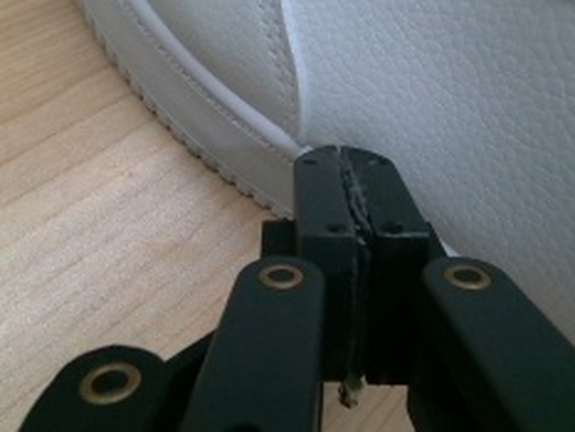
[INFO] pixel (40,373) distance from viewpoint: 4.4 in.
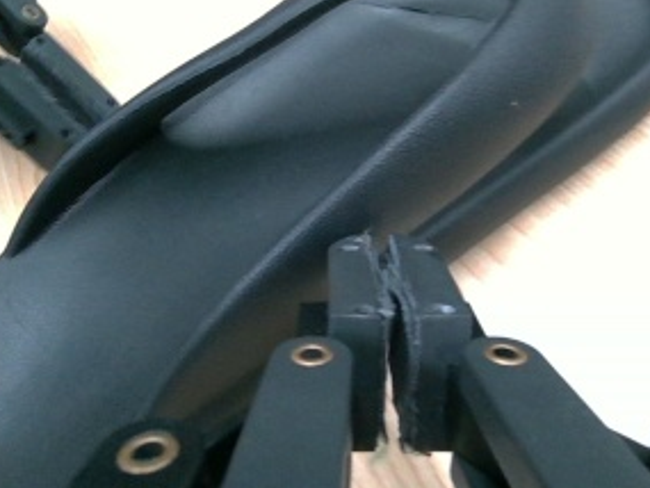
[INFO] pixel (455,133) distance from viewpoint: 4.1 in.
